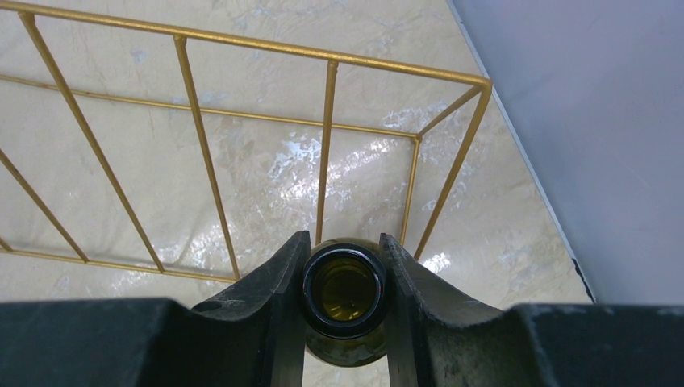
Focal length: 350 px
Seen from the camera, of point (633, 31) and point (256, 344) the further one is point (633, 31).
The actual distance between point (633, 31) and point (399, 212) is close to 24.5 centimeters.
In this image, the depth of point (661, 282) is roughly 31.5 centimeters.
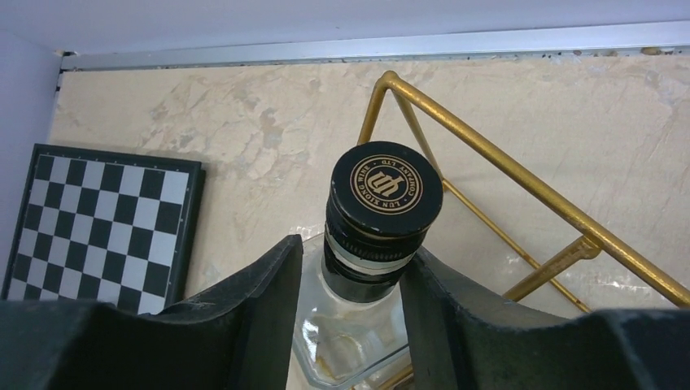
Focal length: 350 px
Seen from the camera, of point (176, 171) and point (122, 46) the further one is point (122, 46).
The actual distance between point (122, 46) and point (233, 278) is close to 55.0 centimeters.
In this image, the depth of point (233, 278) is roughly 9.7 centimeters.
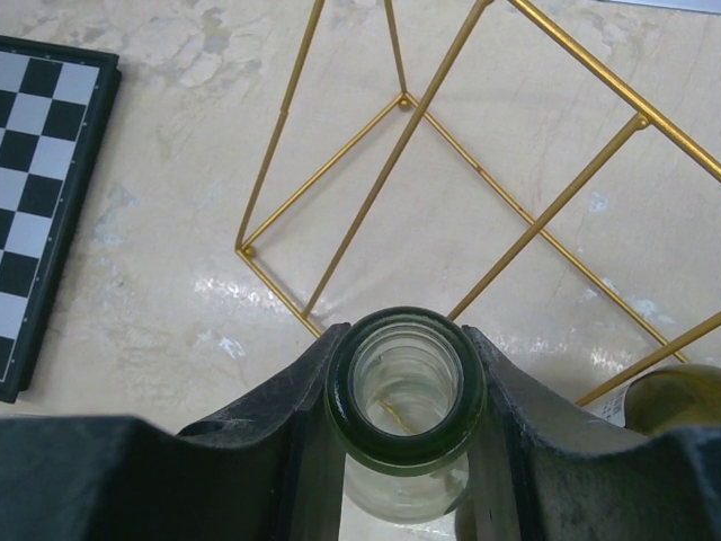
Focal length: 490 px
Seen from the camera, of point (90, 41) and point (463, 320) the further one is point (90, 41).
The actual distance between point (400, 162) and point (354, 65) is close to 10.1 centimeters.
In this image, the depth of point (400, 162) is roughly 41.7 centimeters.
